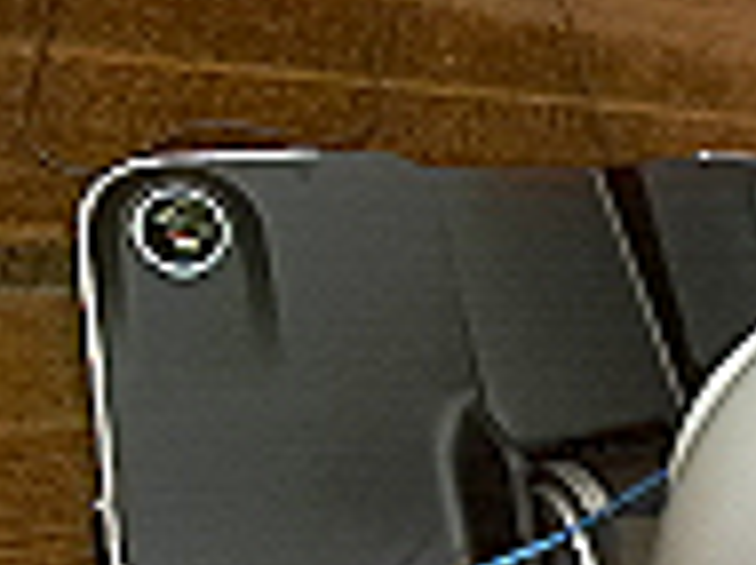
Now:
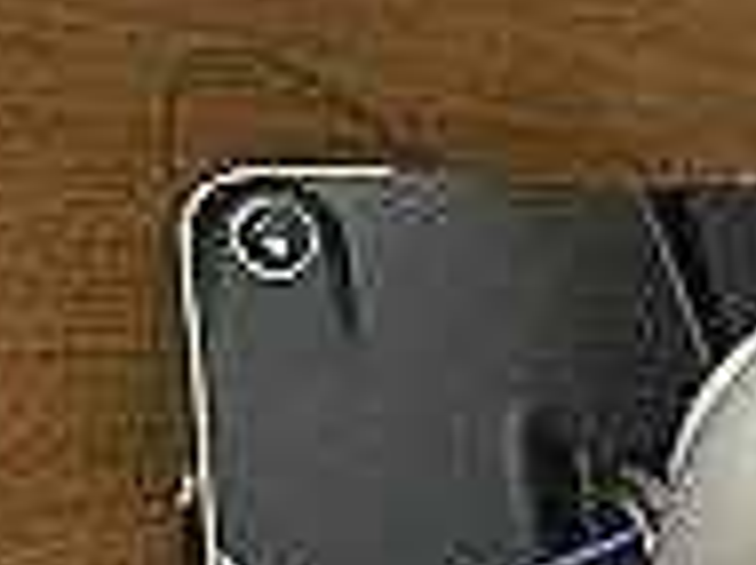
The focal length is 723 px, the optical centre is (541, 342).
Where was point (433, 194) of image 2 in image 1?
[359, 178]
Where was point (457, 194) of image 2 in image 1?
[386, 177]
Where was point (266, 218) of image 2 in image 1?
[173, 210]
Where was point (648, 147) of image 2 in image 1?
[603, 117]
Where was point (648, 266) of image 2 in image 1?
[599, 244]
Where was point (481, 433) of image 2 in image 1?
[409, 433]
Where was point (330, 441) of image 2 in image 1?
[245, 447]
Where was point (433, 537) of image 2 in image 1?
[357, 544]
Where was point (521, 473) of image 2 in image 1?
[451, 474]
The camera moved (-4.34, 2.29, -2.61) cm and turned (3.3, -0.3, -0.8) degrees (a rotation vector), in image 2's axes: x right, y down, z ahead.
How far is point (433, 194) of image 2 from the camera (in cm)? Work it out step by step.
In image 1: (359, 178)
Lens distortion: small
Corrected for the turn = (359, 178) rotated by (-3.3, 0.3, 0.8) degrees = (367, 219)
Parallax in x = 367 − 433 = -66 px
Pixels from centre = 367 − 541 = -174 px
Depth = (focal length × move right − pixels from centre × move ahead) / parallax = (723 × (-4.34) − (-174) × (-2.61)) / (-66) = (-3137.82 − 454.14) / (-66) = -3591.96 / (-66) = 54.4 cm
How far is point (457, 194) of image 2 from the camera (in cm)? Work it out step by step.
In image 1: (386, 177)
Lens distortion: small
Corrected for the turn = (386, 177) rotated by (-3.3, 0.3, 0.8) degrees = (394, 218)
Parallax in x = 394 − 457 = -63 px
Pixels from centre = 394 − 541 = -147 px
Depth = (focal length × move right − pixels from centre × move ahead) / parallax = (723 × (-4.34) − (-147) × (-2.61)) / (-63) = (-3137.82 − 383.67) / (-63) = -3521.49 / (-63) = 55.9 cm
